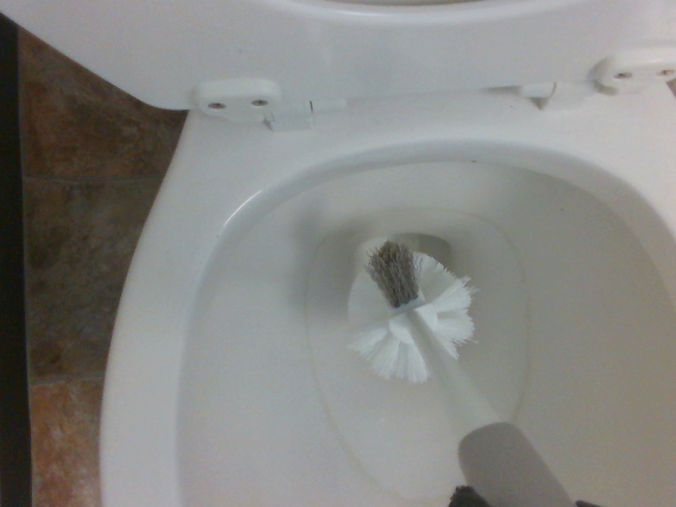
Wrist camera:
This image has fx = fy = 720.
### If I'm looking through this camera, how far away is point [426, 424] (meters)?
I'd say 0.538 m.

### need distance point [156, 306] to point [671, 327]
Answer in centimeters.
They're about 27.1 cm apart.

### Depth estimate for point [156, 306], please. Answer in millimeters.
Roughly 359 mm.

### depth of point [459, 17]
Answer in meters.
Roughly 0.283 m from the viewpoint.

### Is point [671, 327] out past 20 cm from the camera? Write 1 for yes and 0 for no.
1

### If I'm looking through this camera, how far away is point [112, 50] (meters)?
About 0.285 m from the camera.

